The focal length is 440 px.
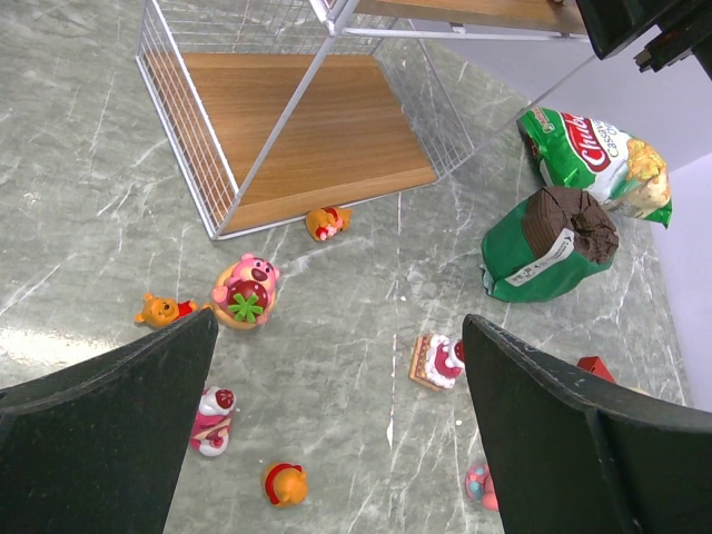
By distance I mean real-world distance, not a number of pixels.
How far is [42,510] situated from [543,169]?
0.704m

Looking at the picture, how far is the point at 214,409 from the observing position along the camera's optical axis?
0.941 ft

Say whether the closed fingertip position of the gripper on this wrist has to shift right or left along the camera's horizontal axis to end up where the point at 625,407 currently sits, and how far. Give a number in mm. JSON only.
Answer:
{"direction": "right", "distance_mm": 50}

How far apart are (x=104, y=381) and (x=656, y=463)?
0.093 meters

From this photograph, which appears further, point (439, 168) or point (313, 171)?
point (439, 168)

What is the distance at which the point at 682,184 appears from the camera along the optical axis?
0.863m

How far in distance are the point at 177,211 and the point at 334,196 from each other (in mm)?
158

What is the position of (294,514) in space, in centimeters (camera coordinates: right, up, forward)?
(-4.8, -19.6, 34.6)

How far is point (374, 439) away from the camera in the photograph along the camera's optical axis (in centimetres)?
40.3

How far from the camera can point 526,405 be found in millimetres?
93

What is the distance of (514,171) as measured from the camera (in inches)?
26.38

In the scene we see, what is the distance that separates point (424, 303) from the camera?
1.606ft

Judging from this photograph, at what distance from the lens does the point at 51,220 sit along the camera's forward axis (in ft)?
1.082

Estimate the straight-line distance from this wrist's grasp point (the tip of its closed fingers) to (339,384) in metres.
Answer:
0.270

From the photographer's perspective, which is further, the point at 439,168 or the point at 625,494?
the point at 439,168

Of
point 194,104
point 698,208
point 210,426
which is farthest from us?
point 698,208

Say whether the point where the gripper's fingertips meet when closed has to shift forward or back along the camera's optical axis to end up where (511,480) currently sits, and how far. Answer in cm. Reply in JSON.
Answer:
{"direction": "back", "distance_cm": 4.8}

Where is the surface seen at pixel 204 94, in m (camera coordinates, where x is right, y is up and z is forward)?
(-0.146, 0.171, 0.421)

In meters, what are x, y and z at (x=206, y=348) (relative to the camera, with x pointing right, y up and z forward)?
(-0.048, -0.026, 0.141)

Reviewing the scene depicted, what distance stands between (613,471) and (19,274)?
1.220 ft

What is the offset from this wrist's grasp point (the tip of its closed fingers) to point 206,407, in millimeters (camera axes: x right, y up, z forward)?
(-92, -73, 137)

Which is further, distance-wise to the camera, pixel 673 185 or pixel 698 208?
pixel 673 185

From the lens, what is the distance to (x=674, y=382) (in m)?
0.702

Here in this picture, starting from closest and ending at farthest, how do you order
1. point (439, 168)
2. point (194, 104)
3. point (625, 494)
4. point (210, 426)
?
point (625, 494)
point (210, 426)
point (194, 104)
point (439, 168)

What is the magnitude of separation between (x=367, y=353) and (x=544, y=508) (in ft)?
1.145

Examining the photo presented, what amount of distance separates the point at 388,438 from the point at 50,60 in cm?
45.1

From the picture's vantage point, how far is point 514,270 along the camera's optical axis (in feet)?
1.674
